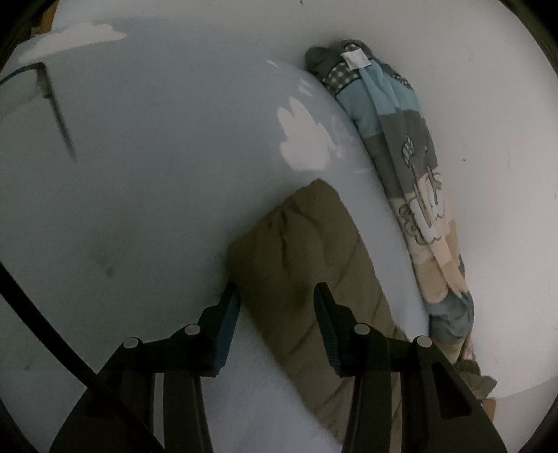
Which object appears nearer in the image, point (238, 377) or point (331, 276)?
point (238, 377)

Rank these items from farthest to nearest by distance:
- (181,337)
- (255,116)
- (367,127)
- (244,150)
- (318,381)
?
(367,127), (255,116), (244,150), (318,381), (181,337)

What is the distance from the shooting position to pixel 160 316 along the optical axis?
96 millimetres

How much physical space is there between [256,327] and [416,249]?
420 millimetres

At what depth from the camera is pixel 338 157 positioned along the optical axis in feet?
0.963

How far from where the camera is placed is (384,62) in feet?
1.279

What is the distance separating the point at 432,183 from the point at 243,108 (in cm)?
43.4

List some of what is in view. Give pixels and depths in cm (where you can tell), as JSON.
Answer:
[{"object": "black cable", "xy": [39, 322]}, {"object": "sheet", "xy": [140, 209], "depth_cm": 10.3}, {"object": "rolled patchwork blanket", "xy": [412, 181], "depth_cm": 35.8}]

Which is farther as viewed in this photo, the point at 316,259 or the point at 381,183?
the point at 381,183

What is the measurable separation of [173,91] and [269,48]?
0.272 metres

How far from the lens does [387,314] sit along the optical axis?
0.206 m

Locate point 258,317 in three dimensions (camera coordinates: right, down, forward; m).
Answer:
(-0.012, 0.053, 0.127)

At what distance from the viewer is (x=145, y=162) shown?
0.110 m

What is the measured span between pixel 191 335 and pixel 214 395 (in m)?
0.067

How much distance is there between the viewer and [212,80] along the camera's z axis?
16.6 cm

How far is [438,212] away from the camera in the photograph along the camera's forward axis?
1.297ft

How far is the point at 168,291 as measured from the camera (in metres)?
0.103

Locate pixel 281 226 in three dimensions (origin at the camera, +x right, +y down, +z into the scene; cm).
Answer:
(0.2, -0.4, 14.8)
